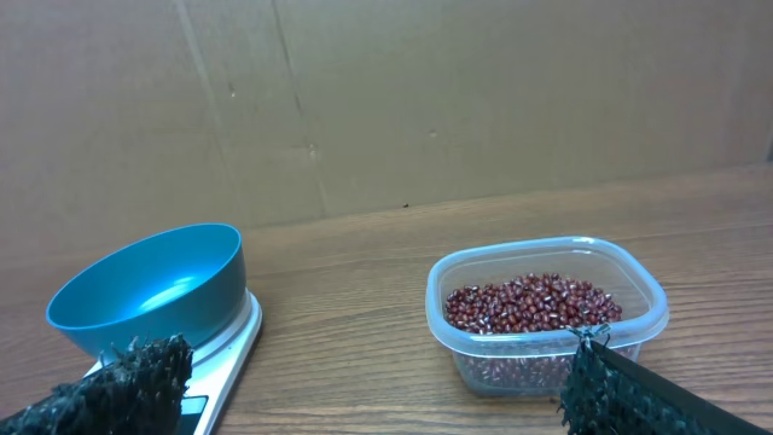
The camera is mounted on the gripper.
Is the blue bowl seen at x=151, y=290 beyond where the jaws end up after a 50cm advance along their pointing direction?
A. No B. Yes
A. No
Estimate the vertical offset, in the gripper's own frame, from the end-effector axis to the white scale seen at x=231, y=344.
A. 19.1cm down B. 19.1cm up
A. 19.1cm down
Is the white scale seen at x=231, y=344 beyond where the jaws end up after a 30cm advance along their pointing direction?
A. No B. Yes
A. No
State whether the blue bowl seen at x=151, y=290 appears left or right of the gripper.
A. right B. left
B. left
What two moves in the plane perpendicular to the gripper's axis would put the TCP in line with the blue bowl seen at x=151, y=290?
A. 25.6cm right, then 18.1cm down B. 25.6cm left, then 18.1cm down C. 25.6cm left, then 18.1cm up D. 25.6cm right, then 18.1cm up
B. 25.6cm left, then 18.1cm down
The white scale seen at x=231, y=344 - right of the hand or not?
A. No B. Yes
A. No
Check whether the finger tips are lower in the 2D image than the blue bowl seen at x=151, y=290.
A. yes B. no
A. yes
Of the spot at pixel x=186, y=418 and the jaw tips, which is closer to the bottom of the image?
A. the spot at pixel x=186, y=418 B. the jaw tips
A. the spot at pixel x=186, y=418
